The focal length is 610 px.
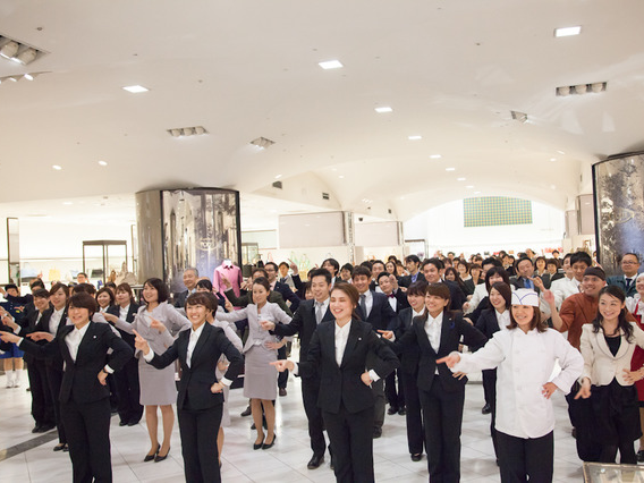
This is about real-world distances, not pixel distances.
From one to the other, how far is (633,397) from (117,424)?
19.7 ft

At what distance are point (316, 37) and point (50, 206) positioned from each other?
13872 millimetres

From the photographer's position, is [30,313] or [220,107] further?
[220,107]

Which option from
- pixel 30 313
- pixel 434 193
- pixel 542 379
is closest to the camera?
pixel 542 379

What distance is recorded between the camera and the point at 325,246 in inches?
1024

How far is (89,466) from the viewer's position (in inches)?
186

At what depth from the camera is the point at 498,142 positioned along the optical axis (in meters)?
15.3

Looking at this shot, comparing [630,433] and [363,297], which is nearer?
[630,433]

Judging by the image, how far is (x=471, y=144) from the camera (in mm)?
15825

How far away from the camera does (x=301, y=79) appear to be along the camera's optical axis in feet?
31.5

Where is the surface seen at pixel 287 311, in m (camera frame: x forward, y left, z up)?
(6.69, 0.38, -0.76)

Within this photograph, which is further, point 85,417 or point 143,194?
point 143,194

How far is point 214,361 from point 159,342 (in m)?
1.85

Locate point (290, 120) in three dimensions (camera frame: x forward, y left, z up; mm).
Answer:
(12081, 613, 2380)

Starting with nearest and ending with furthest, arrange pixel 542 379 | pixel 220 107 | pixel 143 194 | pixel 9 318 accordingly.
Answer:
pixel 542 379, pixel 9 318, pixel 220 107, pixel 143 194

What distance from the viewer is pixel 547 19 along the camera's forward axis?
7590 mm

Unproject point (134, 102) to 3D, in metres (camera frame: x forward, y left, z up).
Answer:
(10.16, 3.09, 2.29)

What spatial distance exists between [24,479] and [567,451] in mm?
4996

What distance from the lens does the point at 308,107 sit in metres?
11.3

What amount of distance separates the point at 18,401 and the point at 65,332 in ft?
18.2

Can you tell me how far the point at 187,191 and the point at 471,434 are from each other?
448 inches

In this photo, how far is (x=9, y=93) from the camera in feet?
29.6

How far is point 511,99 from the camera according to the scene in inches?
435
